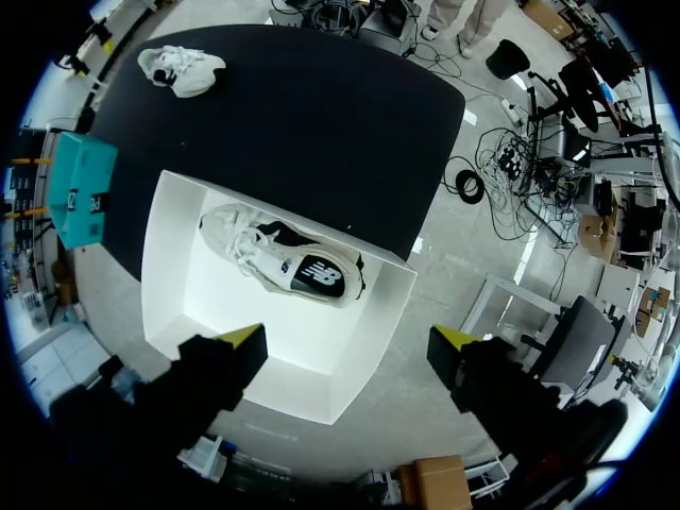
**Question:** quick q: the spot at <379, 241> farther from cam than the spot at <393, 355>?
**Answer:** No.

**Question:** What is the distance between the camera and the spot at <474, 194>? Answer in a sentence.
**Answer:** The z-distance from the camera to the spot at <474, 194> is 114.8 centimeters.

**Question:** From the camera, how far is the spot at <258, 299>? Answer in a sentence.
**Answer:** Along the camera's viewing axis, the spot at <258, 299> is 39.5 centimeters out.

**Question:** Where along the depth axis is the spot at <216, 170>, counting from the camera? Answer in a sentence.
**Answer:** Looking through the camera, the spot at <216, 170> is about 36.0 centimeters away.

